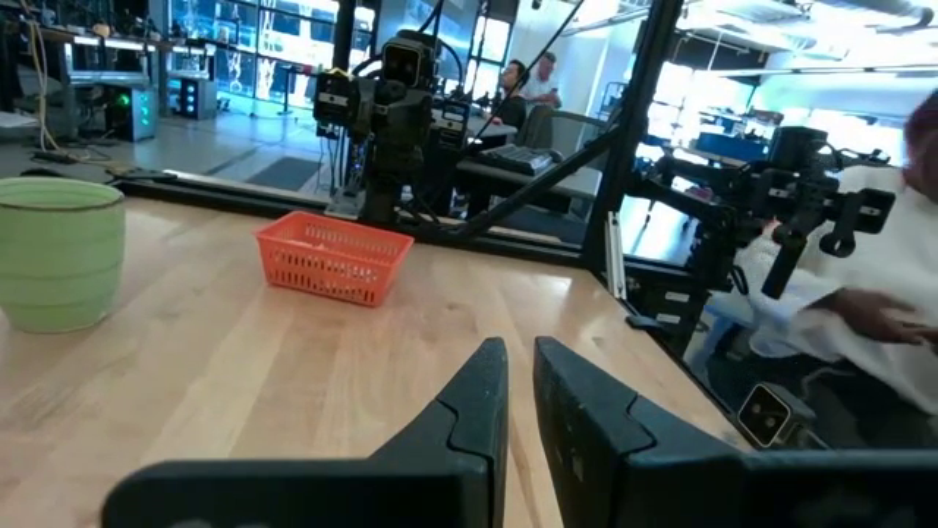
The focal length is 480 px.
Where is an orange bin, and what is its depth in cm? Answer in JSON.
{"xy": [330, 257], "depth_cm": 48.2}
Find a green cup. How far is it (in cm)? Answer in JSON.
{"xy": [60, 213], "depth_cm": 32.4}
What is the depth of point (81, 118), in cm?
399.7
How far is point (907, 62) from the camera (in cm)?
397.8
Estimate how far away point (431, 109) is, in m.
0.558
